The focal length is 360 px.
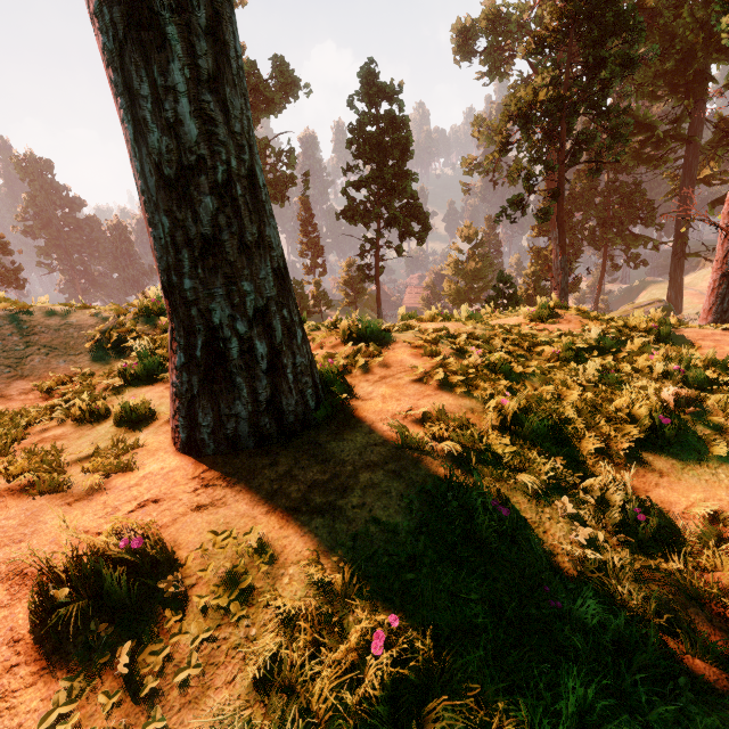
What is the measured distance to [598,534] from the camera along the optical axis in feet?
8.92

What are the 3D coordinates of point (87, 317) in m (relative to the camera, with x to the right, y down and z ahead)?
(-4.97, -0.85, 6.53)

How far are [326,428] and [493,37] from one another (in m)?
52.7

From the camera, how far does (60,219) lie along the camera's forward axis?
76375 millimetres

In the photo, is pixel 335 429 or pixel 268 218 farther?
pixel 335 429

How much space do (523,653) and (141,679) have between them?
1988 mm

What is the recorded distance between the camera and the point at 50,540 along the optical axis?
2.70 m

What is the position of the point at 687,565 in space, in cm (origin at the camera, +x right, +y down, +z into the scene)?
(231, 144, 260)

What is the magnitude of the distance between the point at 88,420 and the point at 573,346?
7.24 m

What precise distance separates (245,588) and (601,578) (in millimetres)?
2360

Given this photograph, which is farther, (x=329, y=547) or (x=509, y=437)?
(x=509, y=437)

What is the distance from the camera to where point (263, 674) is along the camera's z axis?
189cm

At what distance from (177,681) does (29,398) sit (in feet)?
16.1

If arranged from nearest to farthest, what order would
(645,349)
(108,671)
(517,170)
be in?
(108,671) < (645,349) < (517,170)

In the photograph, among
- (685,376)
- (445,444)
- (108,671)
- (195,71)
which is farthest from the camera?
(685,376)

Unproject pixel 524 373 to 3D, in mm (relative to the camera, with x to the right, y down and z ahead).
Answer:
(2137, 114, 4867)

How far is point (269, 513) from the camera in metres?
2.73

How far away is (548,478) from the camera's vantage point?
323 centimetres

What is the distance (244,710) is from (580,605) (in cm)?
197

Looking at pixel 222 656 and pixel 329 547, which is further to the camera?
pixel 329 547

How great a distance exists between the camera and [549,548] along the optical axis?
261 cm

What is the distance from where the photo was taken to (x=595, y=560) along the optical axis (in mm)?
2539

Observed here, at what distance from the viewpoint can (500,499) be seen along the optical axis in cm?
287
